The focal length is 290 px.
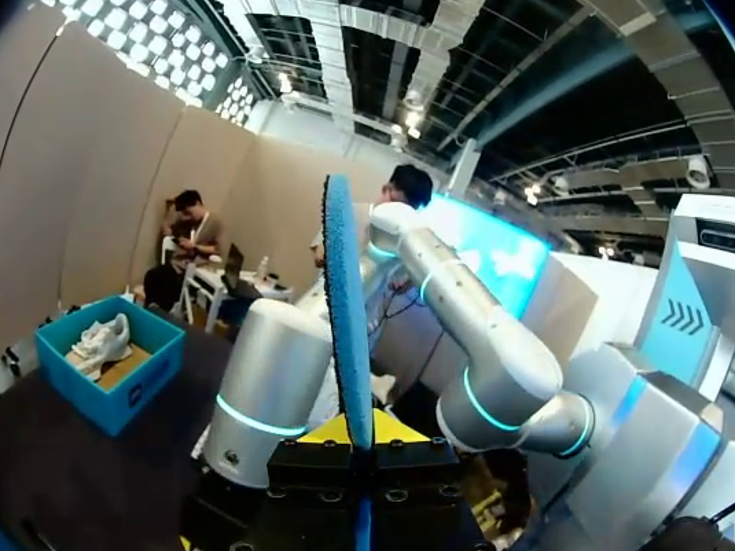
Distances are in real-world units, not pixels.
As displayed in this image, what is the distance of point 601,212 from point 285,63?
7.58 metres

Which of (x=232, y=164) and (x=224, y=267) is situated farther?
(x=232, y=164)

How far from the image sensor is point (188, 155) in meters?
2.01

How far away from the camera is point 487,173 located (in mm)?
6400

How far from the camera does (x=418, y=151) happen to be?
694.2cm

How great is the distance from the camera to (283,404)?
0.24 meters

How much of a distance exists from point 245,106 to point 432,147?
190.11 inches

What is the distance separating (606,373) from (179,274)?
2.53 m

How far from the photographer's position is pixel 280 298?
2.12 metres

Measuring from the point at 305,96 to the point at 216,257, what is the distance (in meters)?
6.08

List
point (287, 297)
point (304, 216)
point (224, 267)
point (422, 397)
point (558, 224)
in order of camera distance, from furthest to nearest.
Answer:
point (558, 224) > point (304, 216) > point (287, 297) > point (224, 267) > point (422, 397)

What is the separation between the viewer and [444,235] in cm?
190.6

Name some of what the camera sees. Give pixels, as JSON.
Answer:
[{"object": "insole", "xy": [348, 308]}]

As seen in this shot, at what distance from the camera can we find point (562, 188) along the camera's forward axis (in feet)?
17.30

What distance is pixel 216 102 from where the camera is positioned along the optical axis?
4.92 metres

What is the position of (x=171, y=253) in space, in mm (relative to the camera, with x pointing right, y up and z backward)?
(-1646, 219, -2041)

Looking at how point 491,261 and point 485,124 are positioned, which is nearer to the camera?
point 491,261

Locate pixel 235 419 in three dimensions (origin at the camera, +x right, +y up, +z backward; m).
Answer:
(-0.121, -0.129, -0.222)
